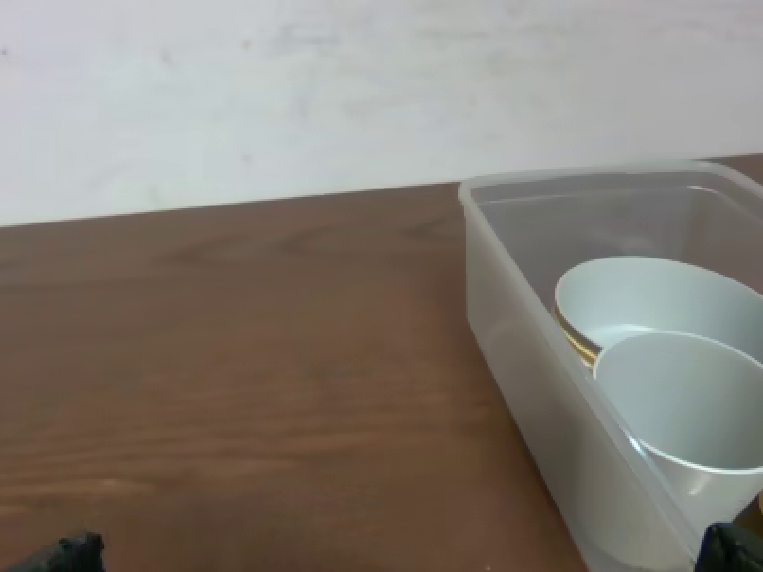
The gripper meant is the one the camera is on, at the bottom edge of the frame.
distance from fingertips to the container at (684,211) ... 38.7 cm.
